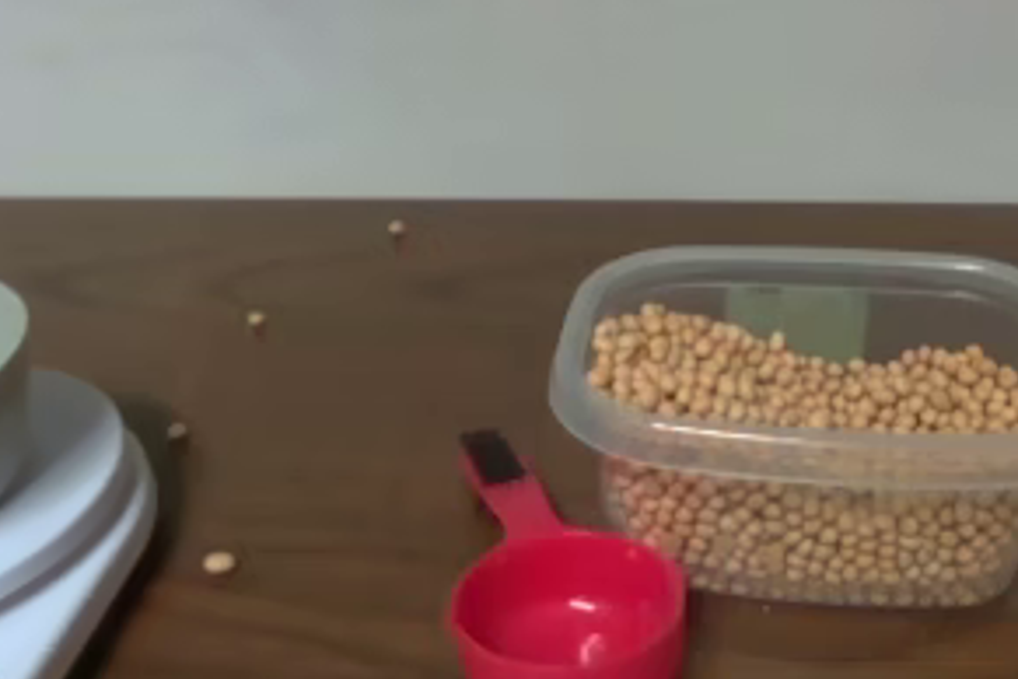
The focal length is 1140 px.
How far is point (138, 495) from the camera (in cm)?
37.1
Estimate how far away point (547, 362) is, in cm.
47.5
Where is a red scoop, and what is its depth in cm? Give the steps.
Pixel: (568, 614)
Opposite edges: (463, 576), (682, 594)
Size in the image = √((682 − 463)² + (594 − 576)²) = 220 px
True size ≈ 6.2 cm
Distance = focal length × true size ÷ size in the image = 1140 × 6.2 ÷ 220 = 32.1 cm
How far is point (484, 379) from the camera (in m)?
0.466
